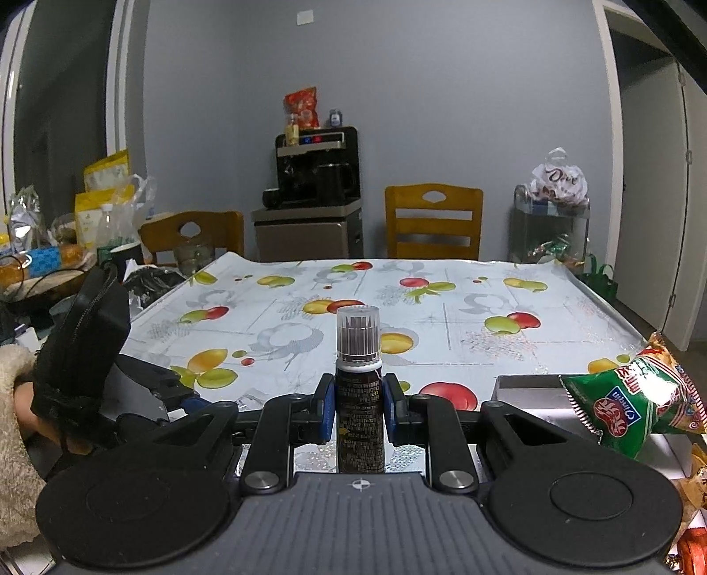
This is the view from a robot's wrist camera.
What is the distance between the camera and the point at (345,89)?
136.9 centimetres
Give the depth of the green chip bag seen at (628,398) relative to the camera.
17.9 centimetres
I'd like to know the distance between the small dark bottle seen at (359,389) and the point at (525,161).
159.7 centimetres
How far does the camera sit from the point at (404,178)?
148.4 centimetres
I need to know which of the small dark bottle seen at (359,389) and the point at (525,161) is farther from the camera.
the point at (525,161)
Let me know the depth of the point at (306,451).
26.1 centimetres
